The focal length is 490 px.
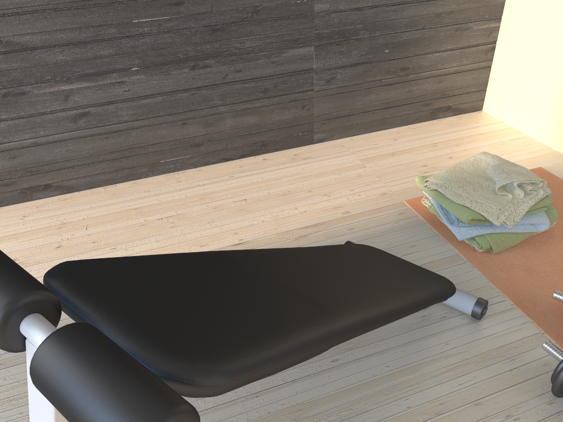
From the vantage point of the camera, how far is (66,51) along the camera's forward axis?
1.87m

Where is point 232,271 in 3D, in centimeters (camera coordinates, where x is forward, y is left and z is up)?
(91, 9, -11)

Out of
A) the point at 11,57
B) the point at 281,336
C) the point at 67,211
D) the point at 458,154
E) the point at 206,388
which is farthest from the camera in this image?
the point at 458,154

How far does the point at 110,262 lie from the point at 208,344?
0.26m

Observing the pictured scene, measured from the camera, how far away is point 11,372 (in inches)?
54.4

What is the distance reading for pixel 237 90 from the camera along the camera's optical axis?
219cm

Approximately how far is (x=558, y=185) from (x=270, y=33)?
1.40 meters

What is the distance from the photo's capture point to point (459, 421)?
3.98 feet

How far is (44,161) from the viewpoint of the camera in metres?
2.06

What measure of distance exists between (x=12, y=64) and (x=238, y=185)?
3.24ft

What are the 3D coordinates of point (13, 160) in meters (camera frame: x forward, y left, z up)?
(2.01, 1.11, 0.21)

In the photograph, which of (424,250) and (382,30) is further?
(382,30)

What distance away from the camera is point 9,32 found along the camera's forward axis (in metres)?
1.77

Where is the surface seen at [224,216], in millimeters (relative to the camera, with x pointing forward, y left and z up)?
(1985, 232, -21)

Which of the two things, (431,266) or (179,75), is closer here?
(431,266)

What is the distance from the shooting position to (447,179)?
1834mm

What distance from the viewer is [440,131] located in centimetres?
256

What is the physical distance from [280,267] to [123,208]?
4.04 ft

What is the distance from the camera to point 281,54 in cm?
217

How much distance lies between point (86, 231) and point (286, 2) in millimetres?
1253

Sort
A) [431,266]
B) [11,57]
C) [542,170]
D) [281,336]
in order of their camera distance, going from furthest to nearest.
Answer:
[542,170] > [11,57] > [431,266] > [281,336]

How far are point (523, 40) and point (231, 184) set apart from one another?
1592 millimetres

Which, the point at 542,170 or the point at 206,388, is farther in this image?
the point at 542,170
